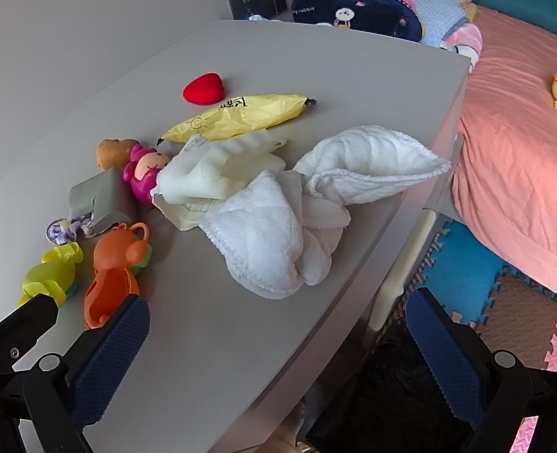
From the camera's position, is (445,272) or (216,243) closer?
(216,243)

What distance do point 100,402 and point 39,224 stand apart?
0.280 m

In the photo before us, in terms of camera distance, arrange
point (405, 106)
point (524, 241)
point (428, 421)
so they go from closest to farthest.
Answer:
point (405, 106) < point (428, 421) < point (524, 241)

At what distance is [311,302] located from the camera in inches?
6.89

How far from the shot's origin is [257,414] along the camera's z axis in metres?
0.167

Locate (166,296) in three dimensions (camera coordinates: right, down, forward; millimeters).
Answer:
(-72, 46, 191)

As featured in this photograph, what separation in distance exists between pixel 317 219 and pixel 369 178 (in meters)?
0.033

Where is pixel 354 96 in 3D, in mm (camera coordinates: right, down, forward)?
(75, -126, 282)

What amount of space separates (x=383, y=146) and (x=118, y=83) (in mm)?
451

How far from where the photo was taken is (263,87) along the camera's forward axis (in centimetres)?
31.9

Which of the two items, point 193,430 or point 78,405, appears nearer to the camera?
point 78,405

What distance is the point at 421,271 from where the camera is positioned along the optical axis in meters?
0.922

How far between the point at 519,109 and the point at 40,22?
1061 mm

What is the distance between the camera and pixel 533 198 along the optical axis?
0.602 meters

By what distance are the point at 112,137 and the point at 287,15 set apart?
578 mm

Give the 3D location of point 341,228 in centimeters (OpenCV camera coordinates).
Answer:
(3.6, 0.1, 17.3)

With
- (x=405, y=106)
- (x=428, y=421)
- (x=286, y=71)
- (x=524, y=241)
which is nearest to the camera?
(x=405, y=106)

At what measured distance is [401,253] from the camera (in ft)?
1.677

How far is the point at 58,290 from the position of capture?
0.583 ft

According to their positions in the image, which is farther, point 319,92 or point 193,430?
point 319,92

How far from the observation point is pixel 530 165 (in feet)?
1.856

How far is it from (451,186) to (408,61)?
0.577 metres

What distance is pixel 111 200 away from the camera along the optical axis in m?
0.210
